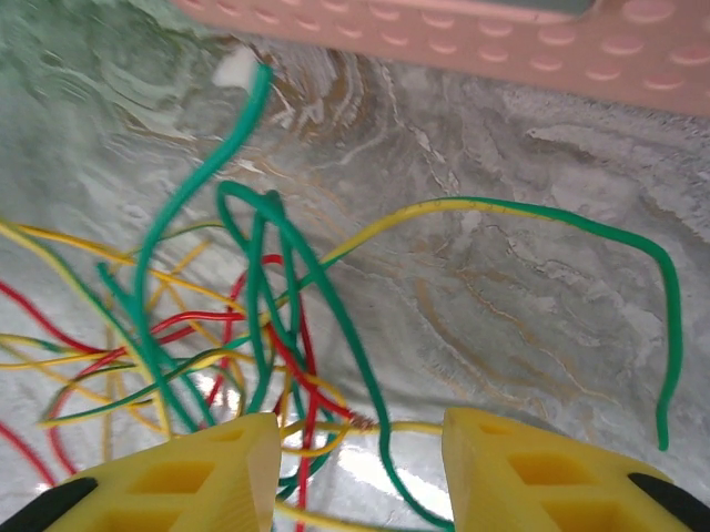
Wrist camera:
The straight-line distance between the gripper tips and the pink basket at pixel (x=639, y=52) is 10 centimeters.
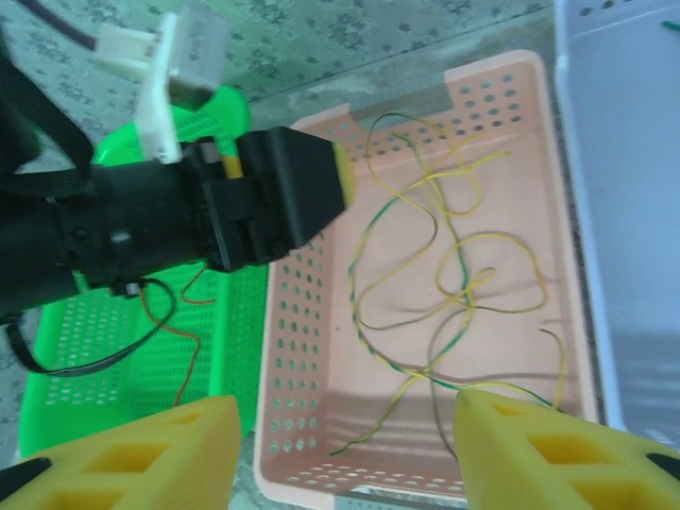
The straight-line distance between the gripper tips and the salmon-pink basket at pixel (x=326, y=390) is 28 centimeters.
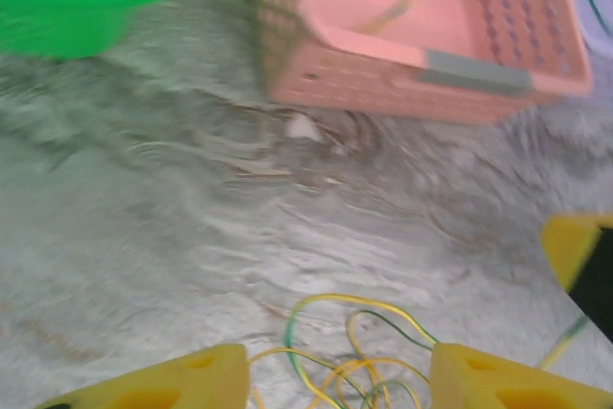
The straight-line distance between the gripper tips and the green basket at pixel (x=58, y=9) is 13 centimeters.
